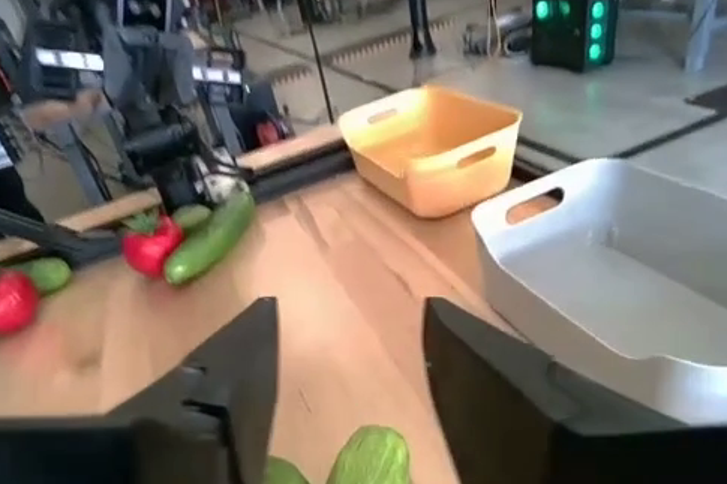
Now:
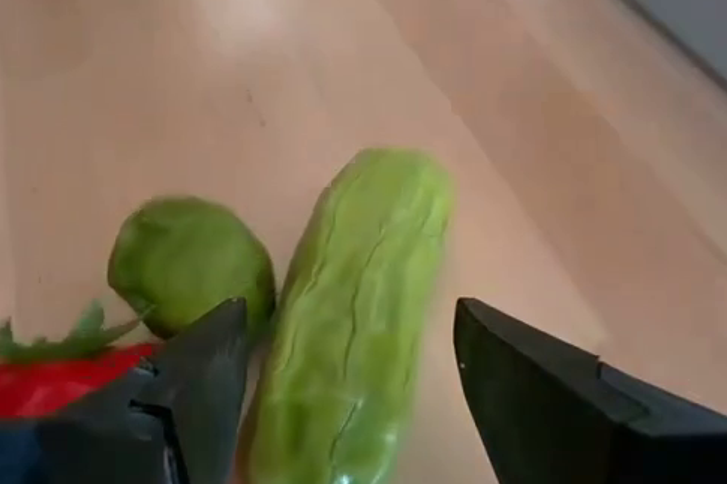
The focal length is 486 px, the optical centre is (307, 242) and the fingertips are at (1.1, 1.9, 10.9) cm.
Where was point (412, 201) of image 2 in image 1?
[384, 454]
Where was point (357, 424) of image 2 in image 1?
out of view
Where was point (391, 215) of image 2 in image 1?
[372, 462]
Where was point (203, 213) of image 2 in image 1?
[280, 463]
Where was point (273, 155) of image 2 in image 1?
[315, 429]
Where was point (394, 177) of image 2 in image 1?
[375, 441]
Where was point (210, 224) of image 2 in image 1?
[283, 468]
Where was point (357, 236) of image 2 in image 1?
[355, 474]
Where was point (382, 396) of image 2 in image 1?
out of view
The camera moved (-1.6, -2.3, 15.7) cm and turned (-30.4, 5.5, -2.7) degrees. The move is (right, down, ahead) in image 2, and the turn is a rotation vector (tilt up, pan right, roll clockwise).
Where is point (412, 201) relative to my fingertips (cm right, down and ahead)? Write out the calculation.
In image 1: (384, 454)
Lens distortion: small
With the camera's turn undone = (384, 454) rotated by (30.4, -5.5, 2.7) degrees = (328, 185)
Disparity in x = 328 - 412 = -84 px
Pixels from centre = 328 - 307 = 21 px
Depth = (focal length · move right - pixels from centre · move ahead) / disparity = (486 · (-1.6) - 21 · 15.7) / (-84) = (-777.6 - 329.7) / (-84) = -1107.3 / (-84) = 13.2 cm
Right of the camera = (x - centre x) · depth / focal length = (412 - 307) · 13.2 / 486 = 2.9 cm
Down from the camera = (y - centre y) · depth / focal length = (201 - 242) · 13.2 / 486 = -1.1 cm
From the fingertips = (right, down, depth) - fingertips = (2.9, -1.1, 13.2) - (1.1, 1.9, 10.9) = (1.8, -3.0, 2.3) cm
Between the fingers? no
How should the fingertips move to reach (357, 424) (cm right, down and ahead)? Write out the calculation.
In image 1: out of view, so can't triangulate
Depth by eye ≈ 10.5 cm
Right of the camera = (x - centre x) · depth / focal length = (357 - 307) · 10.5 / 486 = 1.1 cm
Down from the camera = (y - centre y) · depth / focal length = (424 - 242) · 10.5 / 486 = 3.9 cm
From the fingertips = (right, down, depth) - fingertips = (1.1, 3.9, 10.5) - (1.1, 1.9, 10.9) = (0.0, 2.0, -0.4) cm
Between the fingers? no
